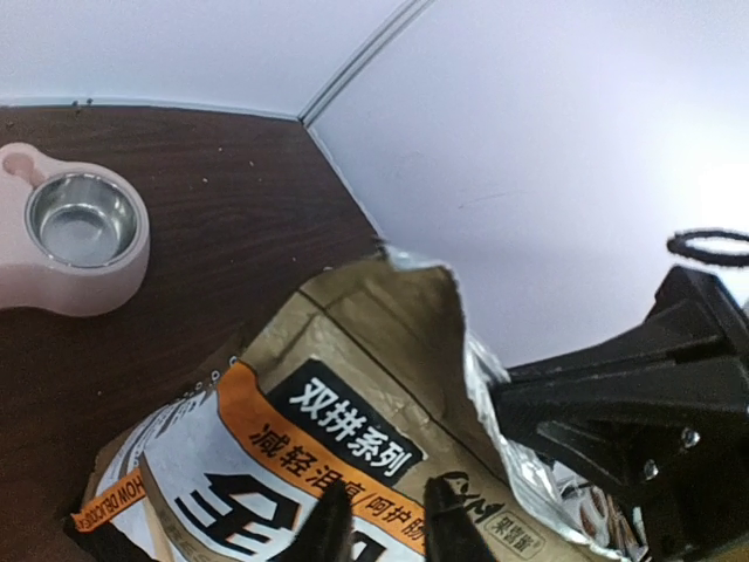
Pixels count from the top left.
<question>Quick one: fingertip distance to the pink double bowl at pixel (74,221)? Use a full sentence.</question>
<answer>The Euclidean distance from the gripper fingertips to the pink double bowl is 40.1 centimetres.</answer>
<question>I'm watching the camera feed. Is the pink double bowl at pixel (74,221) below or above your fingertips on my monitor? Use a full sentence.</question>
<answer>The pink double bowl at pixel (74,221) appears above the fingertips in the picture.</answer>
